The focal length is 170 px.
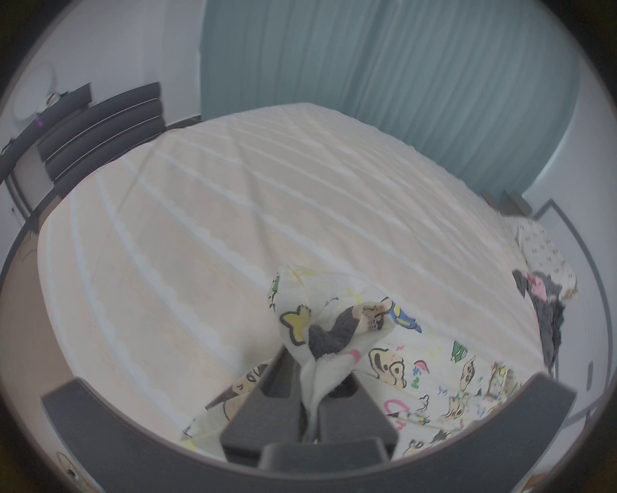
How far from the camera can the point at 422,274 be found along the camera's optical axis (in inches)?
9.14

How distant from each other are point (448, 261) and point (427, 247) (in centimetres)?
5.9

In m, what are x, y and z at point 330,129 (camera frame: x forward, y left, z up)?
(0.567, -0.091, 0.456)

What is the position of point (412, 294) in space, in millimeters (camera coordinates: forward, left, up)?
(206, -149, -68)

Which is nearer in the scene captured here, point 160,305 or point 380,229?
point 160,305

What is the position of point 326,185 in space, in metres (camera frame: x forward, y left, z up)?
(0.305, -0.036, 0.115)

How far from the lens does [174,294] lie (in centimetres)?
13.7

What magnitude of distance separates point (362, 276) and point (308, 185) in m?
0.187

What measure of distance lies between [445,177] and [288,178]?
0.909m

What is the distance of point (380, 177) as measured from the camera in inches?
15.45

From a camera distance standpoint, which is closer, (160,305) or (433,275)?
(160,305)

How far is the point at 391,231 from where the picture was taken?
0.893 ft

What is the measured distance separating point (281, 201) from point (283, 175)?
7.8 centimetres

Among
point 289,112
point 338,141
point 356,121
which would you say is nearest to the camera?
point 338,141

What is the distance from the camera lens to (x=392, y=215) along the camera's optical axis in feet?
0.992

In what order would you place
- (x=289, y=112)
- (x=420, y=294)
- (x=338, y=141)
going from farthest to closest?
(x=289, y=112) → (x=338, y=141) → (x=420, y=294)

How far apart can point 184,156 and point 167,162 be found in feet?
0.123

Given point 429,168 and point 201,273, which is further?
point 429,168

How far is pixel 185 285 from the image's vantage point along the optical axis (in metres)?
0.145

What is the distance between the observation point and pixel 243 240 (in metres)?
0.193

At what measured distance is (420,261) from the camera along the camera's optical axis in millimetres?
248

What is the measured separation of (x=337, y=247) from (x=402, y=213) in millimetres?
197

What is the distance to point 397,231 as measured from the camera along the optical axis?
27.7 centimetres
